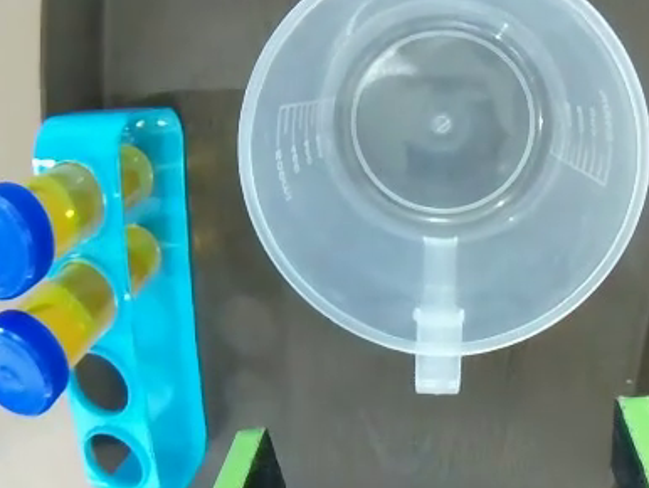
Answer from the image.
* **depth of the surface at column 217, row 268 (m):** 0.277
* **depth of the surface at column 155, row 88 (m):** 0.260
* **depth of the surface at column 597, row 256 (m):** 0.137
* **depth of the surface at column 10, row 403 (m):** 0.179
* **depth of the surface at column 142, row 44 (m):** 0.256
* **depth of the surface at column 69, row 24 (m):** 0.240
